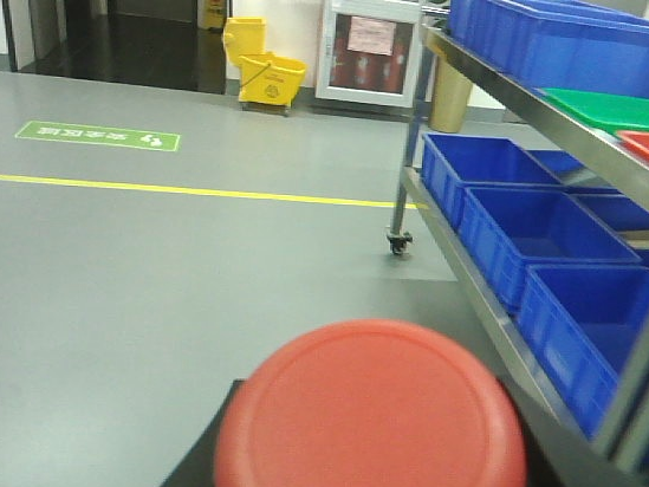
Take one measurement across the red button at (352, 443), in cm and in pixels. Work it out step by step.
Physical span ≈ 4.4 cm
Edges: (218, 443), (521, 443)
Span in pixels = 521 - 218 = 303 px
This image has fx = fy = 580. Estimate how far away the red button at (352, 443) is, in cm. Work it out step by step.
Distance = focal length · physical span / span in pixels = 580 · 4.4 / 303 = 8.4 cm
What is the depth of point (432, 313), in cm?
204.7
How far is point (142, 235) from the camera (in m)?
2.21
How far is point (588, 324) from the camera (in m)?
1.40
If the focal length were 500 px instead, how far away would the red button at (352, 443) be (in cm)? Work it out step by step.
Distance = focal length · physical span / span in pixels = 500 · 4.4 / 303 = 7.3 cm
